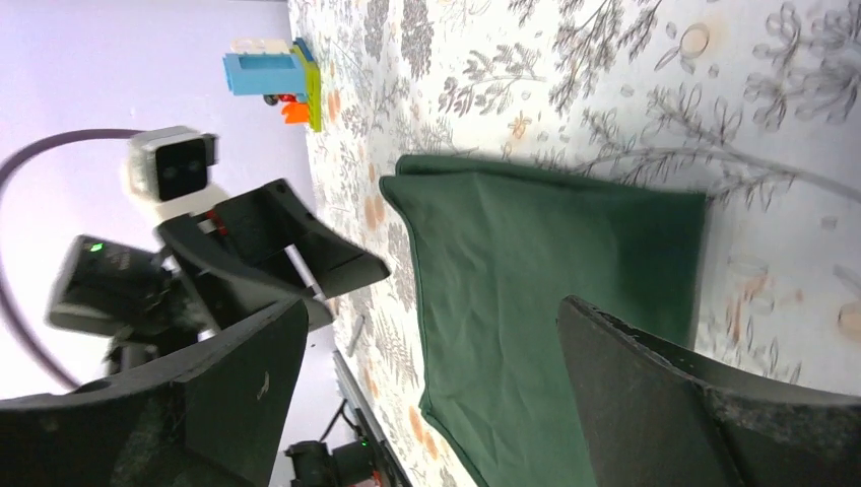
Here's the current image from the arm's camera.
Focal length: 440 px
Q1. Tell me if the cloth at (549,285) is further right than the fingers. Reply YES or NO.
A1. YES

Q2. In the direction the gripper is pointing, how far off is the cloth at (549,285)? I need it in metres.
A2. 0.043 metres

